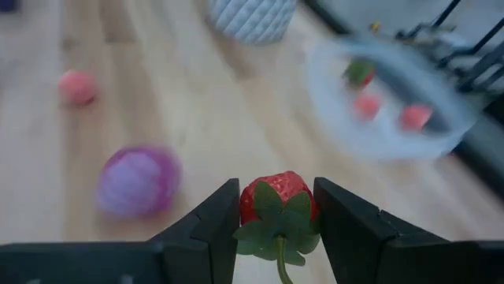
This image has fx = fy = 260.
The red strawberry @ (280, 189) lies roughly 0.012 m from the fingertips.
